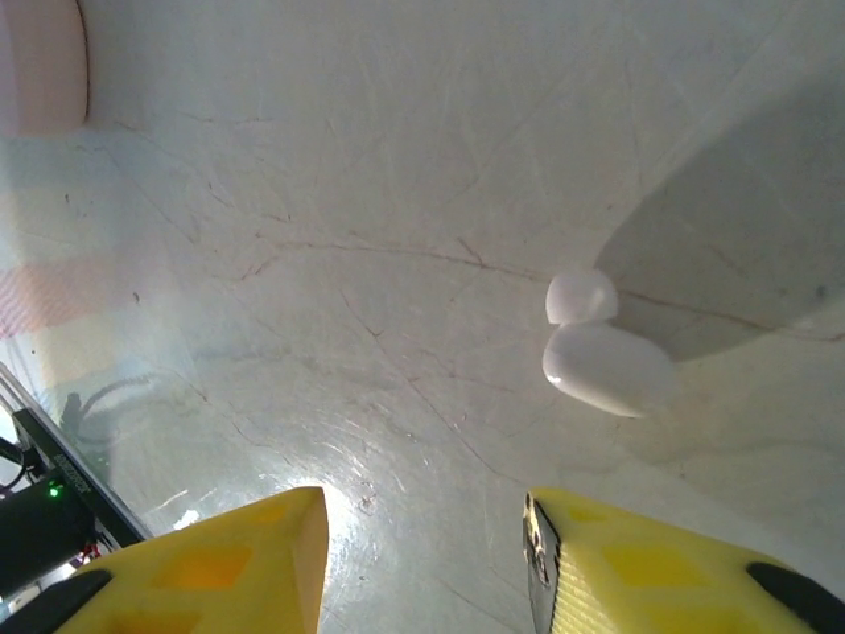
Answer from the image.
To bring the white earbud at pixel (x=594, y=350) to the pale pink pebble-shaped case at pixel (x=40, y=66), should the robot move it toward the left or the right side of the image? -> left
Does moving the white earbud at pixel (x=594, y=350) to where the pale pink pebble-shaped case at pixel (x=40, y=66) is mean moving it farther from the camera or closer to the camera? -> farther
The white earbud at pixel (x=594, y=350) is the goal: which vertical direction on screen gets the pale pink pebble-shaped case at pixel (x=40, y=66) there? -> down
